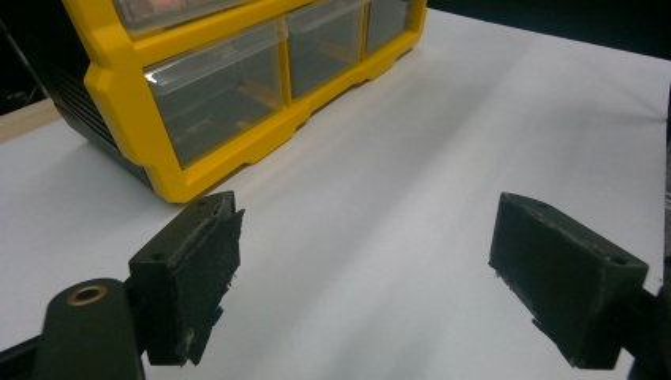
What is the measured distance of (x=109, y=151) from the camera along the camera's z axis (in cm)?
26.1

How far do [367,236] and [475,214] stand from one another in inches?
3.45

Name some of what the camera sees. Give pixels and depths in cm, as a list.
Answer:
- white tabletop (412, 157): 31.1 cm

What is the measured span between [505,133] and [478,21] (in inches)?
11.94

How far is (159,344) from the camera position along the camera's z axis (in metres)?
0.067

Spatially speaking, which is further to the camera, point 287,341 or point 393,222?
point 393,222

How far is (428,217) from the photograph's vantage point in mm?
262

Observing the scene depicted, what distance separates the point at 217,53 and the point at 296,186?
0.372ft

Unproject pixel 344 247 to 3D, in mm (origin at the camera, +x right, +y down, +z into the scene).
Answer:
(6, 40, 241)

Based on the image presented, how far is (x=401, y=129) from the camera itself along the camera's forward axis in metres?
0.340

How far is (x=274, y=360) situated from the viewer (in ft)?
0.617

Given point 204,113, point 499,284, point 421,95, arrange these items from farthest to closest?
point 421,95
point 204,113
point 499,284

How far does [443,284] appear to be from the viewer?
22.3cm

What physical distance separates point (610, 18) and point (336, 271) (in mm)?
650

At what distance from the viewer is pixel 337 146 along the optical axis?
319mm

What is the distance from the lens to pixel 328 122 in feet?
1.131

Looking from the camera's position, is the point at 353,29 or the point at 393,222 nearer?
the point at 393,222

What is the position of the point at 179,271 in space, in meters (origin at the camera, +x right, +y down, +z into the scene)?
(-0.030, 0.016, 0.066)
